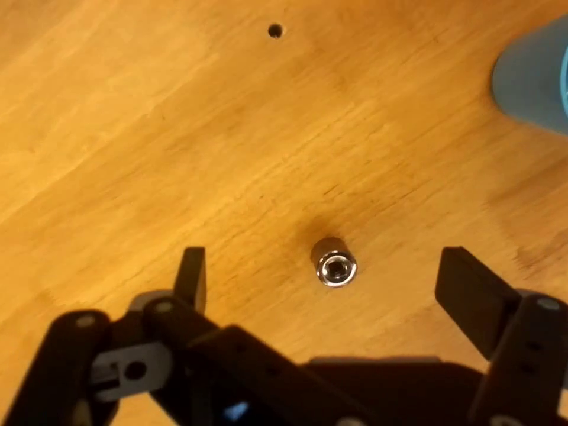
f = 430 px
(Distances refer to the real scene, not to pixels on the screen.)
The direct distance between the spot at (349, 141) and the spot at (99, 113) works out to 17.0 cm.
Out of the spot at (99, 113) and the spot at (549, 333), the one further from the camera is the spot at (99, 113).
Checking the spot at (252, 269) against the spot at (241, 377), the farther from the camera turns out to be the spot at (252, 269).
